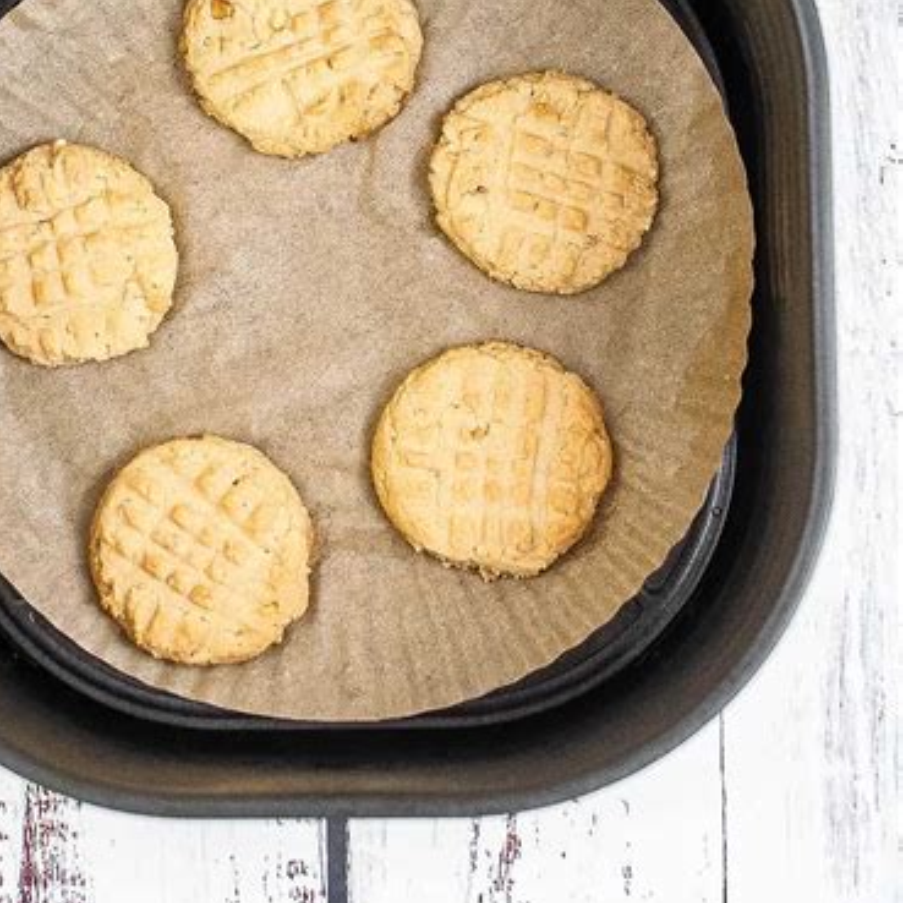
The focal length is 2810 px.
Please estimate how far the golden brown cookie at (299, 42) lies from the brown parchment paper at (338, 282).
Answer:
Between the golden brown cookie at (299, 42) and the brown parchment paper at (338, 282), the distance is 5.8 cm.
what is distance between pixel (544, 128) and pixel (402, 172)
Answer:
Measured in 3D, the distance from pixel (544, 128) to pixel (402, 172) is 3.8 cm.
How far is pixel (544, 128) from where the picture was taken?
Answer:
Relative to the camera, pixel (544, 128) sits at a depth of 66.5 cm.
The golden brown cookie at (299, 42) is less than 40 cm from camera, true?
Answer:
no
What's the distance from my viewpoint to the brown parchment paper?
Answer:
The range from the camera to the brown parchment paper is 67.4 cm.
